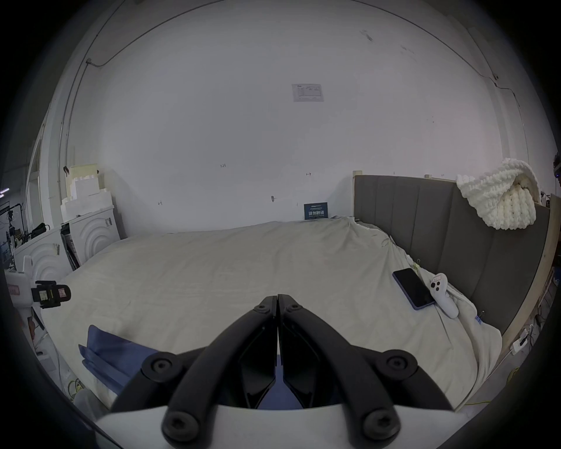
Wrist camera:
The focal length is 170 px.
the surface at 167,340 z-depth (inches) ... 11.0
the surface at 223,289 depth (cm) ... 48.7
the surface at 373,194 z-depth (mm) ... 789
